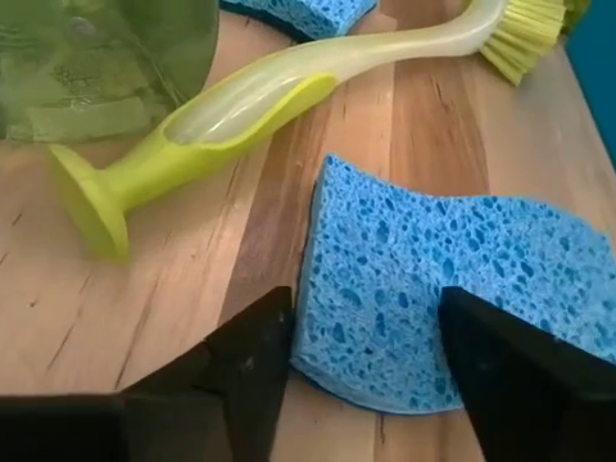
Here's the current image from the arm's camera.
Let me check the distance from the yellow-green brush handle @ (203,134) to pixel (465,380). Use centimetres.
8.5 centimetres
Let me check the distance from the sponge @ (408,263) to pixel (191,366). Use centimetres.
6.0 centimetres
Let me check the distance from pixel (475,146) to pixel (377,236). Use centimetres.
6.5 centimetres
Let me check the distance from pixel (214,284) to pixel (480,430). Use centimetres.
6.6 centimetres
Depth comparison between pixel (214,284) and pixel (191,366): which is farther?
Pixel (214,284)
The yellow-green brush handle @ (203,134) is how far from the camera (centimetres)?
10.5 centimetres
